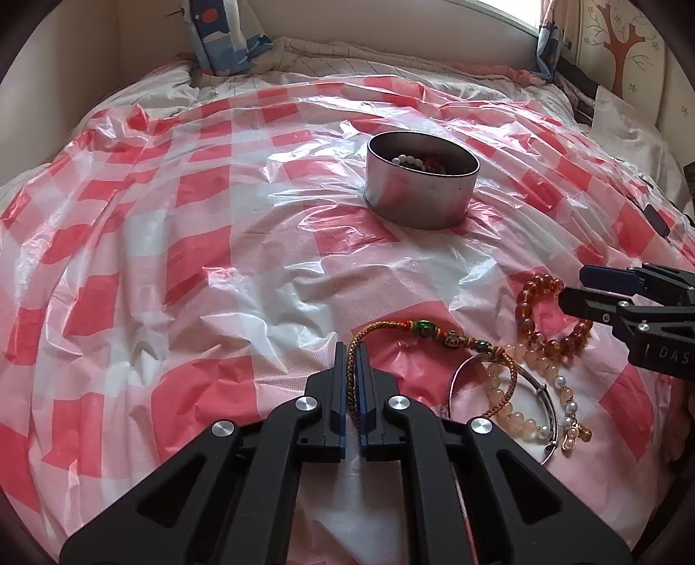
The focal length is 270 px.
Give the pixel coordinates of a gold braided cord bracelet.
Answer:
[428,332]

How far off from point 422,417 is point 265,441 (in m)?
0.05

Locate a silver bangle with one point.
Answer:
(547, 399)

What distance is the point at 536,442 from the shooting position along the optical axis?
0.09 metres

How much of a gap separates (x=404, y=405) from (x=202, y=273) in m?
0.14

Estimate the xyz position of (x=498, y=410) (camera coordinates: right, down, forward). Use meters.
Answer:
(0.072, 0.060, 0.101)

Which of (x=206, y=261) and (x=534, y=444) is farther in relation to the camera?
(x=206, y=261)

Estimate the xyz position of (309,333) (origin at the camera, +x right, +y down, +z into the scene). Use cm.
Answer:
(-1.8, 2.5, 13.4)

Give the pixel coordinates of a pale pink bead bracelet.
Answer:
(513, 417)

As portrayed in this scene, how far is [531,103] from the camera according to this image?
54.5 cm

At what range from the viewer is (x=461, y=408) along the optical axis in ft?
0.35

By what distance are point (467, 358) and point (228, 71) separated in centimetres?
93.4

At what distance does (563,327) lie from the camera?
0.438ft

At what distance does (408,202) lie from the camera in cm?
18.6

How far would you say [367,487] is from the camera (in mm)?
83

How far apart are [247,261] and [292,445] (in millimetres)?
121

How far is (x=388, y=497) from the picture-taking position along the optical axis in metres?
0.08

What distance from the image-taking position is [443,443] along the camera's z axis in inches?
2.43

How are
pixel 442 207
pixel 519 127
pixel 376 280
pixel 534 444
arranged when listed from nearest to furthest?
pixel 534 444 < pixel 376 280 < pixel 442 207 < pixel 519 127

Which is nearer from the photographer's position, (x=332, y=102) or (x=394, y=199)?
(x=394, y=199)

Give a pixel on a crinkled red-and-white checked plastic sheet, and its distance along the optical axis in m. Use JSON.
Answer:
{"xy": [195, 270], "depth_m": 0.153}

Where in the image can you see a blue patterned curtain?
[226,39]

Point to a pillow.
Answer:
(626, 126)
